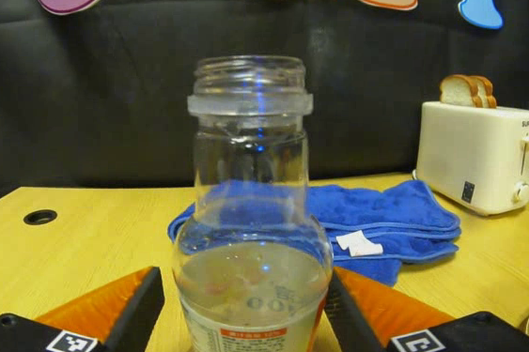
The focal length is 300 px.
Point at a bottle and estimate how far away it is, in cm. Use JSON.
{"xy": [254, 248], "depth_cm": 9.4}
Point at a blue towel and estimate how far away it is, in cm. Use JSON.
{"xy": [404, 221], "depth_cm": 29.1}
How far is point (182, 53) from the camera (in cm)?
39.7
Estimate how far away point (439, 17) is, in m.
0.408
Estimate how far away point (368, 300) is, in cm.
10.4
